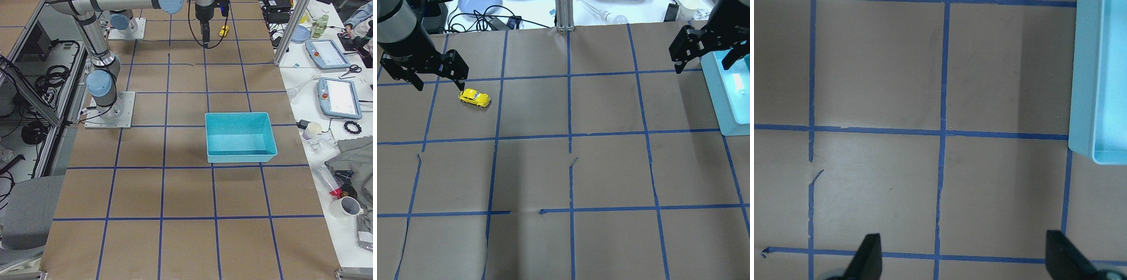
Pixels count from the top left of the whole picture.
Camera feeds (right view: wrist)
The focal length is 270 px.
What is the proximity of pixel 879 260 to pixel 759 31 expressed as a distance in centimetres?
53.6

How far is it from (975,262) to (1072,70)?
0.409 m

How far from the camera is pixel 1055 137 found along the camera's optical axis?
50.6cm

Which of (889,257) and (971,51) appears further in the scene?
(889,257)

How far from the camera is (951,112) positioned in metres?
0.504

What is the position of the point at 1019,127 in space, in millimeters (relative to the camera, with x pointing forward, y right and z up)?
(504, 142, 21)

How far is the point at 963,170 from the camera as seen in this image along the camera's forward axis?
51.2 centimetres

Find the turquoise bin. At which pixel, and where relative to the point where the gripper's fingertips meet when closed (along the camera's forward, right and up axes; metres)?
(1086,87), offset (0.275, 0.219, 0.142)

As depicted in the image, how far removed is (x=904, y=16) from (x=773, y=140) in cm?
34.1

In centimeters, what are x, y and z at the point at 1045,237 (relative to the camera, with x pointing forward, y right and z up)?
(52.1, 19.6, -19.3)

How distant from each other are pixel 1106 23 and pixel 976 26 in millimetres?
236

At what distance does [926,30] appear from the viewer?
0.491 metres

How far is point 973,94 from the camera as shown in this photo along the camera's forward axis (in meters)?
0.500

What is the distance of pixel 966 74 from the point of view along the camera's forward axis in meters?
0.497

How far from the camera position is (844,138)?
0.510 metres

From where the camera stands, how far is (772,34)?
49.4 centimetres
